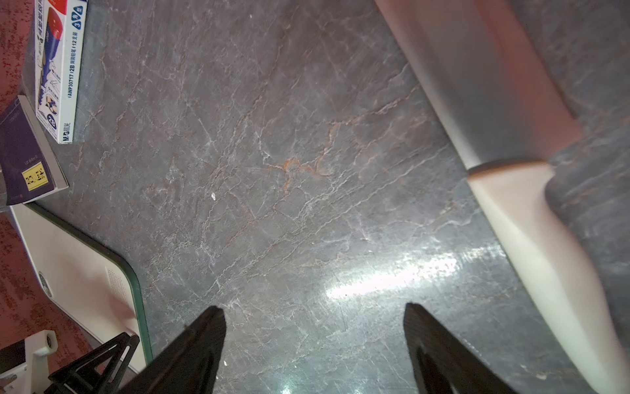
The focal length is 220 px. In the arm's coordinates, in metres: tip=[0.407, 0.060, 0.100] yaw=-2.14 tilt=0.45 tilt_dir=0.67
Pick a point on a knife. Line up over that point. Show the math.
Knife: at (504, 115)
Spot straight below the gripper: (361, 229)
Gap right in the picture ~ 0.072 m
Gap up in the picture ~ 0.079 m
Picture right, in the arm's axes = (cos(yaw), sin(yaw)) = (cos(-2.14), sin(-2.14)) = (-0.539, -0.842)
Picture up, in the arm's axes = (-sin(yaw), cos(yaw)) = (0.842, -0.539)
Move = gap right * picture right + gap up * picture up = 0.072 * (-0.539, -0.842) + 0.079 * (0.842, -0.539) = (0.028, -0.103) m
Goal = tip + move = (0.407, 0.060) + (0.028, -0.103) = (0.435, -0.043) m
Distance to move = sqrt(0.028**2 + (-0.103)**2) = 0.107 m
Lined up before moving (within 0.02 m)? 0.107 >= 0.02, so no
